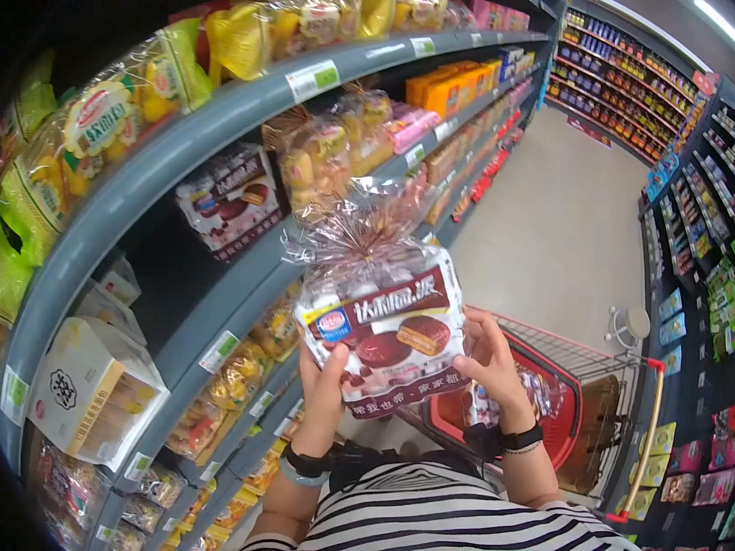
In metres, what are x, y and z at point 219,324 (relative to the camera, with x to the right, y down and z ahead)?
(-0.247, 0.079, 0.419)

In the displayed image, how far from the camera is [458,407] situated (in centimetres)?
65.6

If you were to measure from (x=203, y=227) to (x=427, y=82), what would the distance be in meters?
0.670

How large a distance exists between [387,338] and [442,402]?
0.542m

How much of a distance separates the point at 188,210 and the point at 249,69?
0.752 feet

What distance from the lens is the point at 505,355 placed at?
30.6cm

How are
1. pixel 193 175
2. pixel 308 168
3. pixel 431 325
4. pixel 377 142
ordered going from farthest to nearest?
pixel 377 142
pixel 308 168
pixel 193 175
pixel 431 325

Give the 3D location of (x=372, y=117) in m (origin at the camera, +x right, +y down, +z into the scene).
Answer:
(0.003, -0.308, 0.493)

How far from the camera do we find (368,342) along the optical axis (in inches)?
10.89

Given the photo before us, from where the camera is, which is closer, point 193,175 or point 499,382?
point 499,382

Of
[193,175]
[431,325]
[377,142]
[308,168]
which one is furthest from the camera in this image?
[377,142]

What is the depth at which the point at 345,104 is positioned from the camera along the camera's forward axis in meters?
0.471

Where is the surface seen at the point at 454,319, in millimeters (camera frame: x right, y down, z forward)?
(89, 45, 278)

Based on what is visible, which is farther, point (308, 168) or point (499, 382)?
point (308, 168)

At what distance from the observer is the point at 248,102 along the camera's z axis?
0.839 feet

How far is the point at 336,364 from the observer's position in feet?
0.910

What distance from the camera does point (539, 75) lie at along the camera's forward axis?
1488 millimetres

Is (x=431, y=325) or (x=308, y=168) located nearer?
(x=431, y=325)

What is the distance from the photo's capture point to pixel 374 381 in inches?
11.41

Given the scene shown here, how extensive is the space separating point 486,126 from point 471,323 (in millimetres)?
1153

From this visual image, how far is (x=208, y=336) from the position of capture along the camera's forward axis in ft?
1.330

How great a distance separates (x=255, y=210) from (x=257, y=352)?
0.285m

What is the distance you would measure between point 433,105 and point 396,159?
0.741ft
